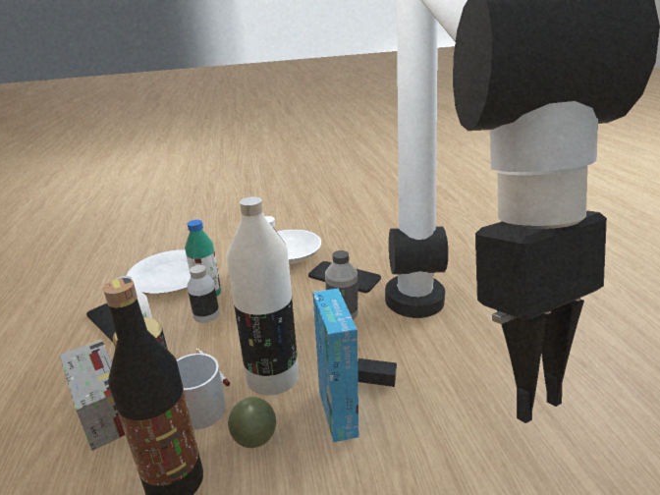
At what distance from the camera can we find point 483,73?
30.1 cm

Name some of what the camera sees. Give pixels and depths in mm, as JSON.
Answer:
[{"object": "bottle", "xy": [150, 400], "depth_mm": 504}, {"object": "ball", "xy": [251, 422], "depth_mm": 624}, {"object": "box", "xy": [337, 363], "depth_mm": 599}]

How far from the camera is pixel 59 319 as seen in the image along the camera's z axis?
944 mm

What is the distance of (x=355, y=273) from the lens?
87.9 centimetres

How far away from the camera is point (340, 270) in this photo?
0.87m

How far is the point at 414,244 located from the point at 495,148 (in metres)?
0.53

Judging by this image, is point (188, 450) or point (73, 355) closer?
point (188, 450)

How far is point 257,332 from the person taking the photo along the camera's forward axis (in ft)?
2.25

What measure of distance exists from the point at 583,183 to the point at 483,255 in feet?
0.26

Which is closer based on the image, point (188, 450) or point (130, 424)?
point (130, 424)

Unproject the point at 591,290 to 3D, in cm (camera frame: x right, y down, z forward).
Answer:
(19.4, 3.2, 36.4)

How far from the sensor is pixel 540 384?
2.464 ft

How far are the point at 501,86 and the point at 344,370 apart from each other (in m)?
0.41

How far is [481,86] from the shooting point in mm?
306

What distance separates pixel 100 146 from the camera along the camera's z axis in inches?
84.75

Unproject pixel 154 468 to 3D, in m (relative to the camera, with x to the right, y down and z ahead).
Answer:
(-0.206, 0.261, 0.549)

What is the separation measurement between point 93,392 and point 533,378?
1.860 ft

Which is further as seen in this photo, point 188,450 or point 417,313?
point 417,313
